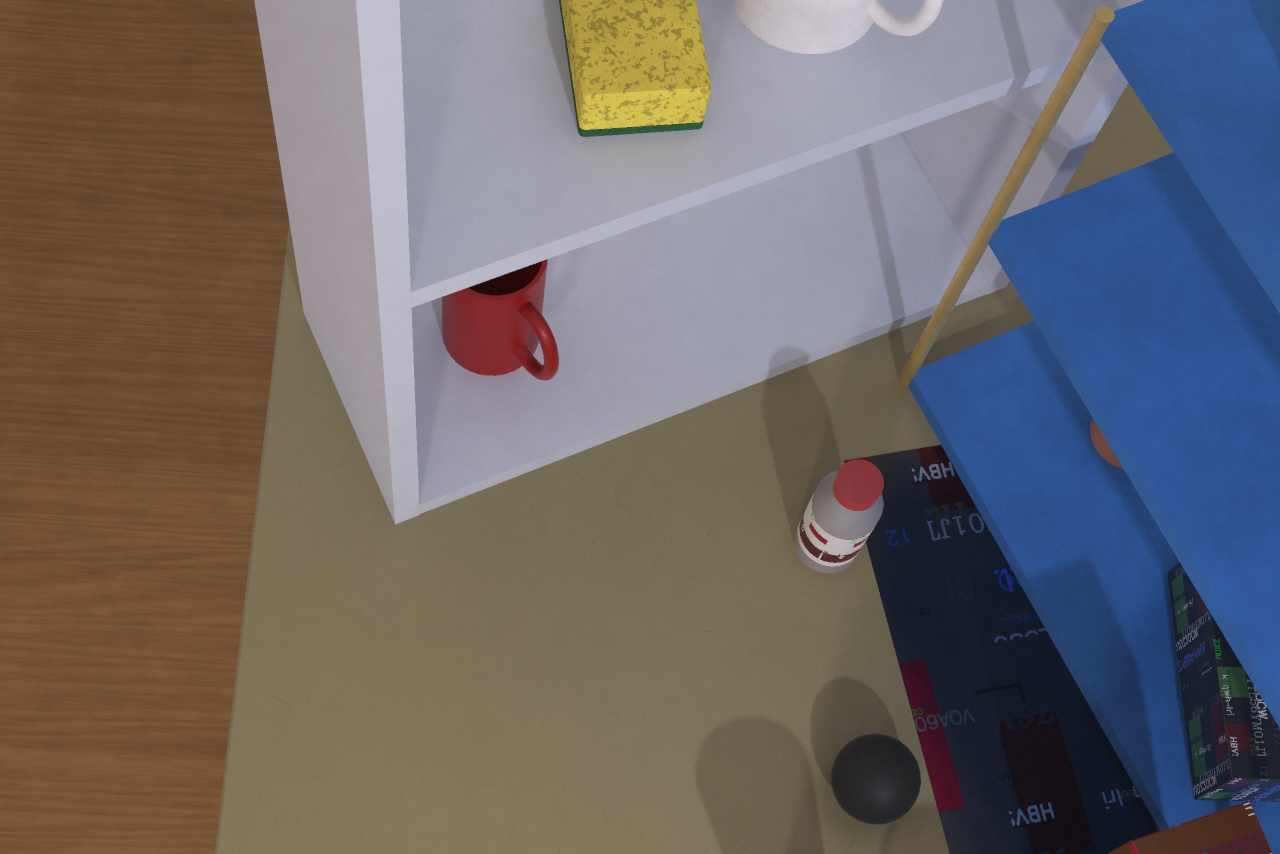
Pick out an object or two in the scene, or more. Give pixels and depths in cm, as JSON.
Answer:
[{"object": "ball", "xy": [875, 779], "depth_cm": 113.5}]

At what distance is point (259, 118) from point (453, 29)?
1.49 meters

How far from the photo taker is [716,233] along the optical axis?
1320mm

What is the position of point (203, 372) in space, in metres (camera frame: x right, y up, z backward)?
(-0.542, 0.068, -2.278)

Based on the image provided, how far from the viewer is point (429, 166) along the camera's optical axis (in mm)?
967

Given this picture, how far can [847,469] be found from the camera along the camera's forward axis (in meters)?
1.15

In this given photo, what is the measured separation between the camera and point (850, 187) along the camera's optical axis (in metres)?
1.35

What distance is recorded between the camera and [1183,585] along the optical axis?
1.22m

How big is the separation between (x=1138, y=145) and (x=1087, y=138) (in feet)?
0.90

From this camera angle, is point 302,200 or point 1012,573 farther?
point 1012,573

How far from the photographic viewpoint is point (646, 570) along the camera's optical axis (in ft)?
4.04

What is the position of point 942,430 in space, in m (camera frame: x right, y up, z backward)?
(0.211, -0.002, -1.279)

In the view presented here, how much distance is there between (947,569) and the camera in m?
1.25

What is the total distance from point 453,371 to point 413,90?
1.010ft

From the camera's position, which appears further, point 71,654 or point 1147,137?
point 71,654

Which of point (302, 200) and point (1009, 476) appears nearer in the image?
point (302, 200)

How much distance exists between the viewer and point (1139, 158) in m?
1.40

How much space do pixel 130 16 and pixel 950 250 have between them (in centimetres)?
151.9
